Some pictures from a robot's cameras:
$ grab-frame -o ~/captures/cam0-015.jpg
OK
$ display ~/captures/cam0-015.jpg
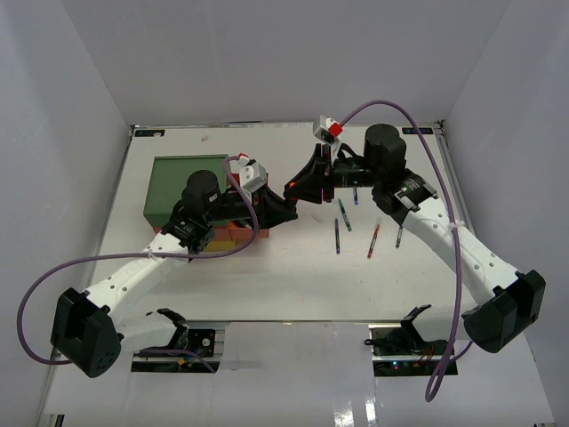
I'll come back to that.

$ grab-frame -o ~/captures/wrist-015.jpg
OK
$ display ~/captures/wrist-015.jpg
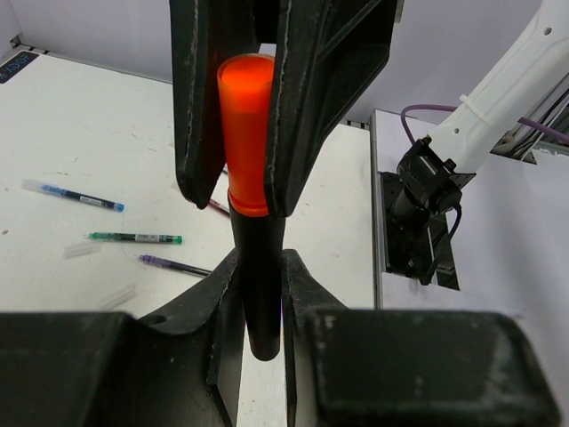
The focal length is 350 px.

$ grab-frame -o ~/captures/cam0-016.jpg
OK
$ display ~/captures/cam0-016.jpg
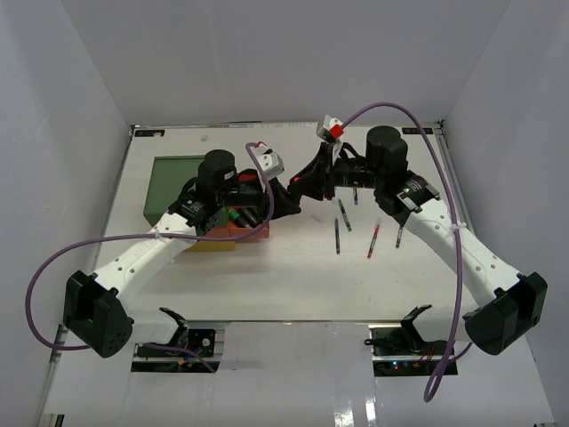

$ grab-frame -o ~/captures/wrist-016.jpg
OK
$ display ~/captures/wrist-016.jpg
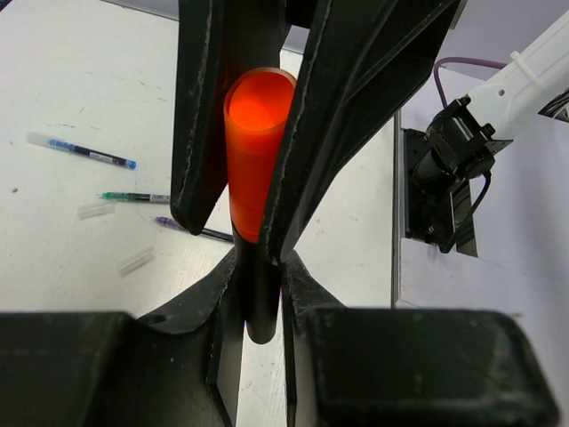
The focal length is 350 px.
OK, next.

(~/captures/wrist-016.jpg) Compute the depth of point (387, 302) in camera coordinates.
roughly 0.438 meters
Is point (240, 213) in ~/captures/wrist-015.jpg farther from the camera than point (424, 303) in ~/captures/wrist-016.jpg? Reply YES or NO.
NO
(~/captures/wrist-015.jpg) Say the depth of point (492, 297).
roughly 0.506 meters
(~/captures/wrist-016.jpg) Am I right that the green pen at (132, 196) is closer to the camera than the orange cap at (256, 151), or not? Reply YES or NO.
NO
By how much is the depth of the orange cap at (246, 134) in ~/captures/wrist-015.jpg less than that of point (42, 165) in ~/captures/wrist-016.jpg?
0.358 meters
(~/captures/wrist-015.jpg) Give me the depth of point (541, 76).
roughly 0.342 meters
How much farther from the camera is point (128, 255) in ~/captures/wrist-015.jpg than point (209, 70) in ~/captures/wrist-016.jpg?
0.370 meters
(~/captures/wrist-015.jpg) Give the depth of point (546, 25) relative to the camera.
roughly 0.327 meters
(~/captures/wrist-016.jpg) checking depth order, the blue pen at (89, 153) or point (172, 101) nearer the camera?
the blue pen at (89, 153)
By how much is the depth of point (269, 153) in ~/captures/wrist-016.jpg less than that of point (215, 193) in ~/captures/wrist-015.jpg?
0.454 meters
